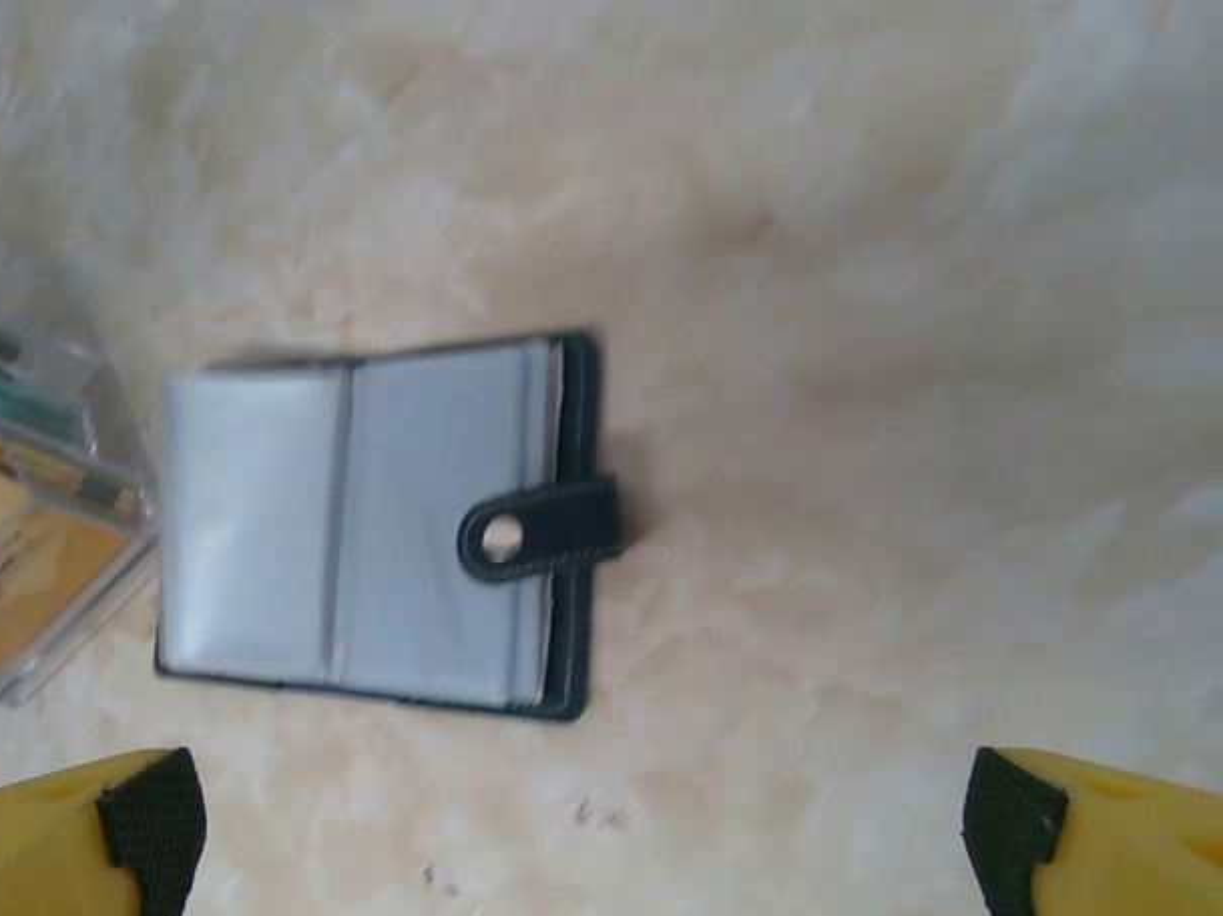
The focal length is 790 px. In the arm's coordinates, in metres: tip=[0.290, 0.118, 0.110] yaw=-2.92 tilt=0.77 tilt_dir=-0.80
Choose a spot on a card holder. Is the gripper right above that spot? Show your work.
Card holder: at (346, 493)
Going straight down, the gripper lands at: (780, 716)
Offset right in the image ≈ -0.123 m
Offset up in the image ≈ 0.062 m
Image right, in the arm's axes = (cos(yaw), sin(yaw)) = (cos(-2.92), sin(-2.92)) = (-0.976, -0.220)
Image up, in the arm's axes = (-sin(yaw), cos(yaw)) = (0.220, -0.976)
Move = offset right × image right + offset up × image up = -0.123 × (-0.976, -0.220) + 0.062 × (0.220, -0.976) = (0.134, -0.033) m
New position = tip + move = (0.290, 0.118) + (0.134, -0.033) = (0.424, 0.085) m
Distance to move = √(0.134² + (-0.033)²) = 0.138 m
Lined up (within 0.02 m)? 0.138 ≥ 0.02, so no
